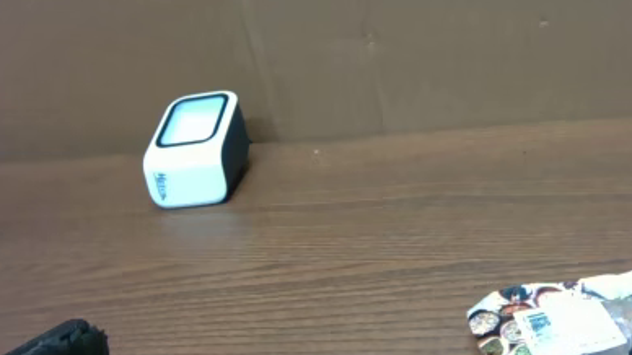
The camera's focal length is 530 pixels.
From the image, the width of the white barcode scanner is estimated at 11.1 cm.
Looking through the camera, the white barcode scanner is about 55.4 cm away.
